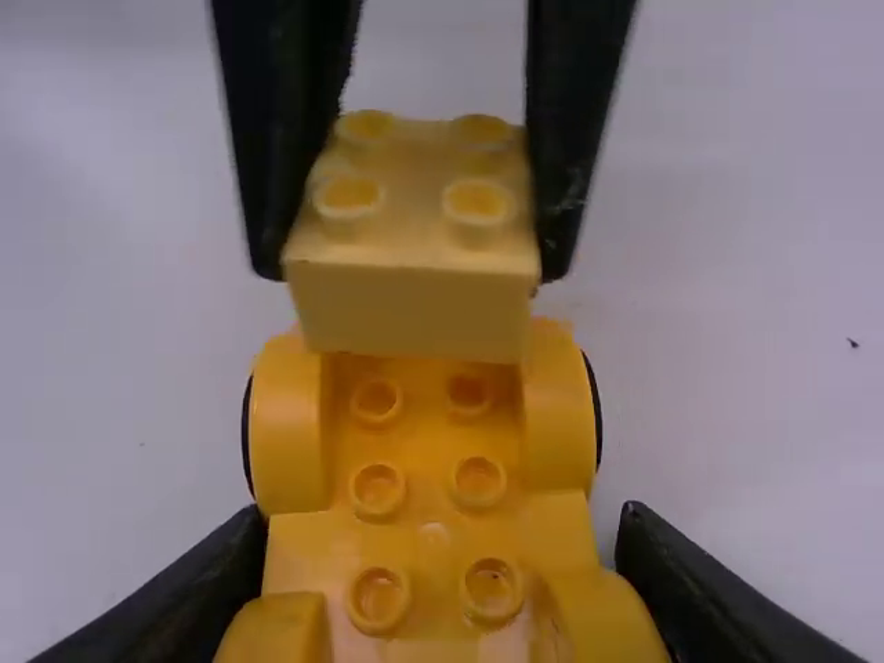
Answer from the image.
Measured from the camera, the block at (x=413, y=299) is 72 millimeters away.
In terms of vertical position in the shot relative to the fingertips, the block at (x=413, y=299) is further up.
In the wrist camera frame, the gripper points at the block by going up.
